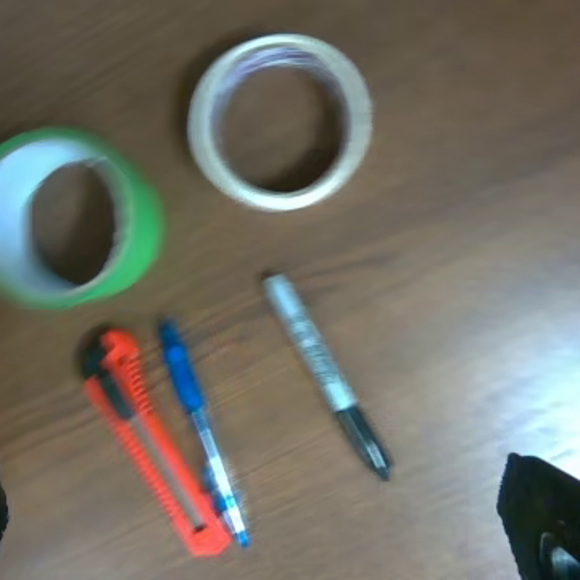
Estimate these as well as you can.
Scanning the gripper right-to-left across the camera view, does it line up with the tape roll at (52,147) after or before crossing where it is now?
A. after
B. before
A

If the gripper needs to retreat from the tape roll, does it go right or left from the camera's viewpoint?
A. right
B. left
A

